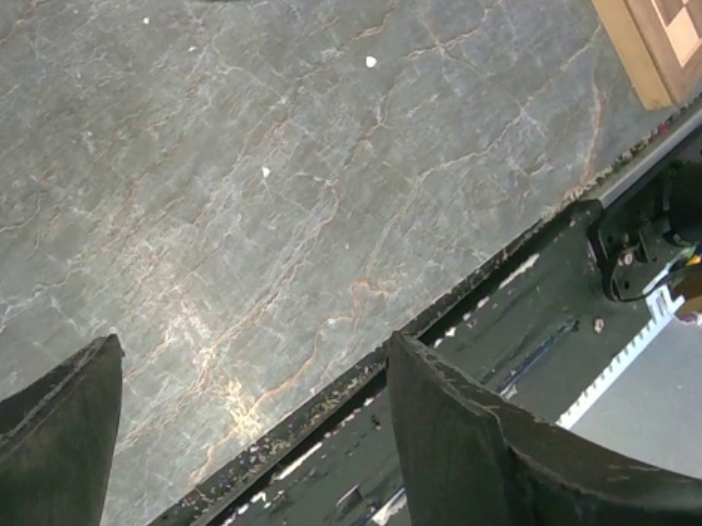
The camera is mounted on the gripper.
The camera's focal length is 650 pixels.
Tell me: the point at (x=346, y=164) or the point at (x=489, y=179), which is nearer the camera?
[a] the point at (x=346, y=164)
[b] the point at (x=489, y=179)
a
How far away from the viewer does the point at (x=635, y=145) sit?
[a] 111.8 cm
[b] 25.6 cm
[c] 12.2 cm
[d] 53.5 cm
d
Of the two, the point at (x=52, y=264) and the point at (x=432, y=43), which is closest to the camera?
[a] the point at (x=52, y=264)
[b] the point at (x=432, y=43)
a
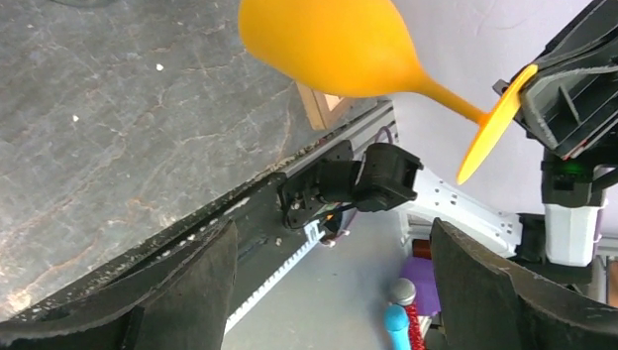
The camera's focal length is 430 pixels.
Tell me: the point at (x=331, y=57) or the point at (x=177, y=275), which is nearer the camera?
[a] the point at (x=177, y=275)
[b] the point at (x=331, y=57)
a
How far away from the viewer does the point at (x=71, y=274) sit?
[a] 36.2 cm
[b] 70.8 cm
a
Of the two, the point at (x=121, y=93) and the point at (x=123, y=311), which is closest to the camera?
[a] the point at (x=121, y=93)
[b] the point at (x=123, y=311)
b
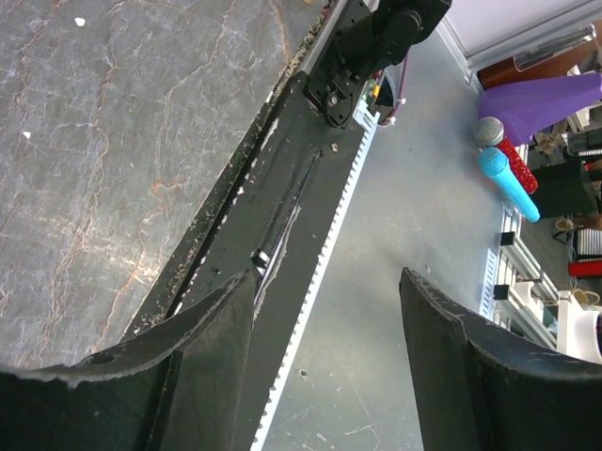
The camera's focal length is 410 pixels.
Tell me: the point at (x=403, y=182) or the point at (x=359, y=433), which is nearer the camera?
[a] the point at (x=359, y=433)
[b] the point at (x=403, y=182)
a
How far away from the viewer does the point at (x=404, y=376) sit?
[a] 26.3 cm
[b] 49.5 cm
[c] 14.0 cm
b
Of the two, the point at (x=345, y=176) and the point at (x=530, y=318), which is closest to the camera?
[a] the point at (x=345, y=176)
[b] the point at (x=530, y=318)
a
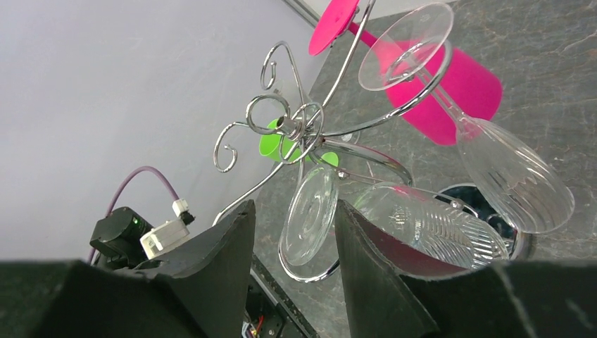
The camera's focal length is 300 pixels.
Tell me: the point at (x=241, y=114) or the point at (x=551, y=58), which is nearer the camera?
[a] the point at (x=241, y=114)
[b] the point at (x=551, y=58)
b
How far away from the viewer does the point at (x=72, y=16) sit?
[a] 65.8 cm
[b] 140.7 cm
a
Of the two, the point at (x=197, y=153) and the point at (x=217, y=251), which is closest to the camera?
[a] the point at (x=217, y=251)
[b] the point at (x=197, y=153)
a
